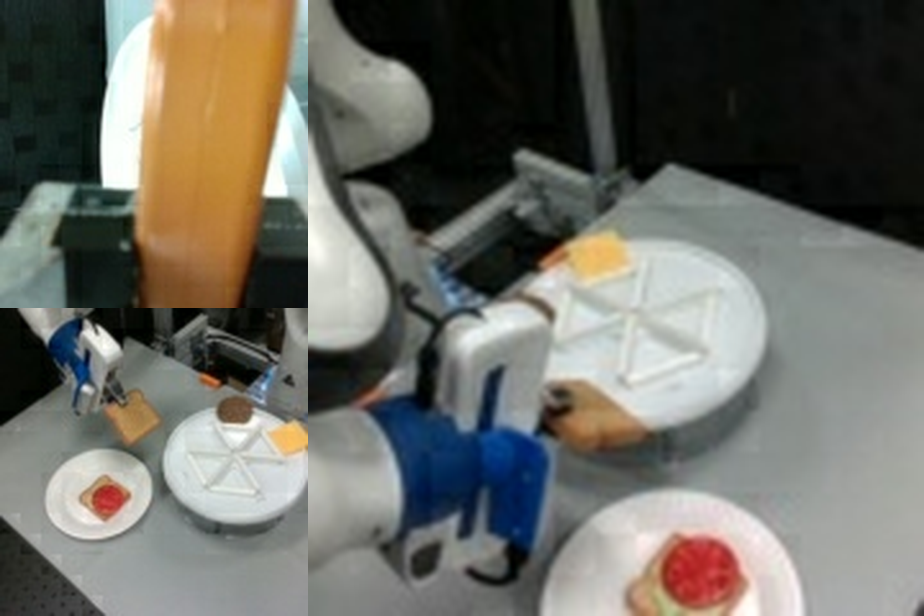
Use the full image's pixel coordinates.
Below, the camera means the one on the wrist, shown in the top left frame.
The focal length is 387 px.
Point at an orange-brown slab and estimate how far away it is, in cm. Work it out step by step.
Location: (211, 160)
Edge pixels: (143, 146), (265, 158)
Size in pixels = sqrt((265 - 143)**2 + (158 - 146)**2) = 123 px
True size ~ 1.5 cm
Distance from the camera = focal length * true size / size in pixels = 387 * 1.5 / 123 = 4.7 cm
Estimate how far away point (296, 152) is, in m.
0.17
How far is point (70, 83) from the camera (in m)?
0.66
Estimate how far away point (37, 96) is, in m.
0.65
